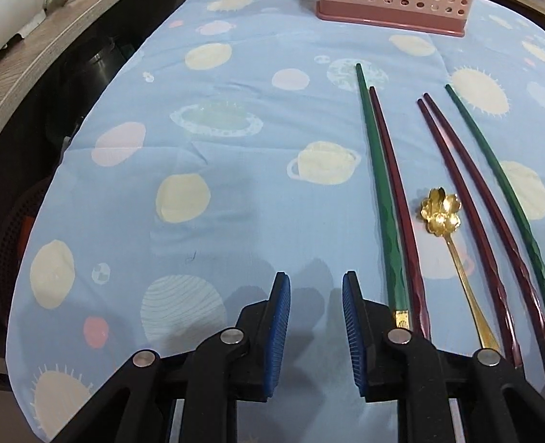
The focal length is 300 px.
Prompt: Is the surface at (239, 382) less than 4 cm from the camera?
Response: no

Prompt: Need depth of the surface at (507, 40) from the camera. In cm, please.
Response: 25.3

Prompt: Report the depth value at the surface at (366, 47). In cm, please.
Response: 23.3

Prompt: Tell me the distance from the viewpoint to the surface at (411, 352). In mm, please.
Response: 67

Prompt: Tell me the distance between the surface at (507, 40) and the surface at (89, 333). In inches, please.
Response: 21.3

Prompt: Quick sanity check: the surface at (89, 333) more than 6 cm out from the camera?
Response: yes

